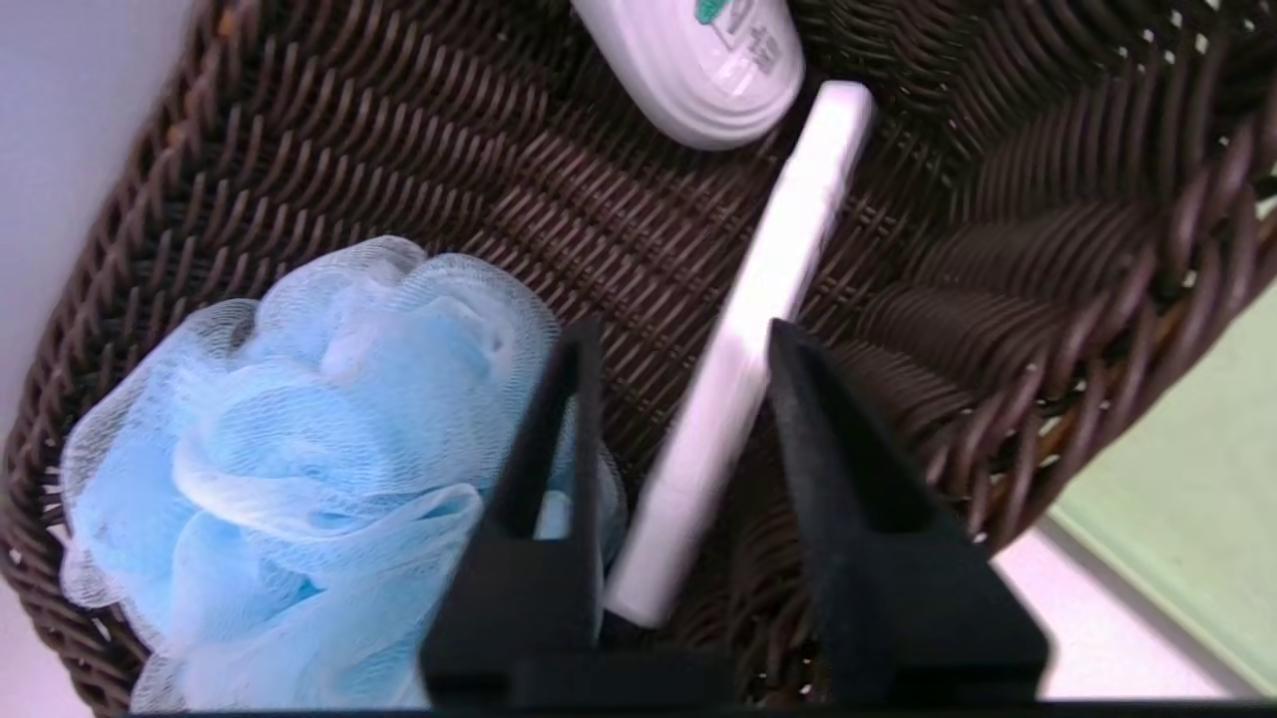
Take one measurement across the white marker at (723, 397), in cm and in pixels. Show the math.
Physical span ≈ 15.9 cm
Endpoints: (628, 618), (859, 84)
Apparent span = sqrt((859 - 628)^2 + (618 - 84)^2) = 582 px
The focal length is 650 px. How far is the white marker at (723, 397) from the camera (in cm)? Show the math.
Distance = focal length * physical span / apparent span = 650 * 15.9 / 582 = 17.8 cm
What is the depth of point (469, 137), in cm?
21.5
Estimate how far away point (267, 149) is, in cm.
17.3
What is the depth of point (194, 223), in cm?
17.3
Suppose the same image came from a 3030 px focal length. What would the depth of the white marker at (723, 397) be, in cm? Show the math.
Distance = focal length * physical span / apparent span = 3030 * 15.9 / 582 = 82.8 cm
